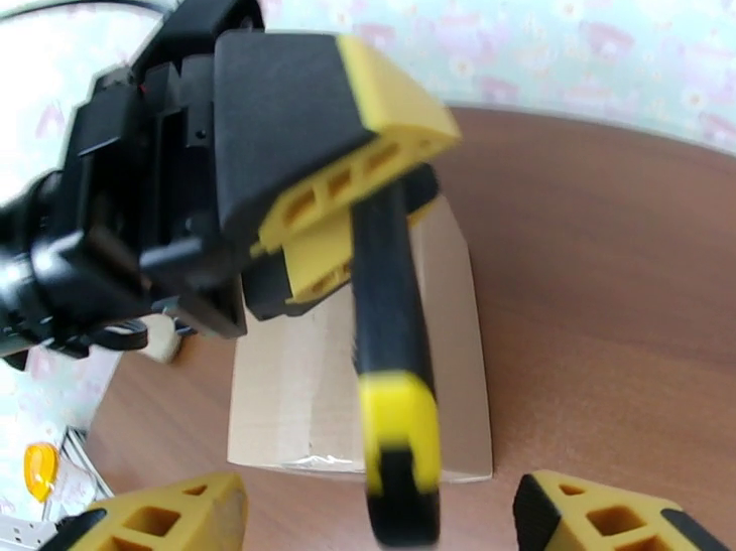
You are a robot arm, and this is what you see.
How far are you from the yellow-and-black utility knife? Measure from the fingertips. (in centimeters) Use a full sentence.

From the end effector fingertips to the yellow-and-black utility knife it is 3.5 centimeters.

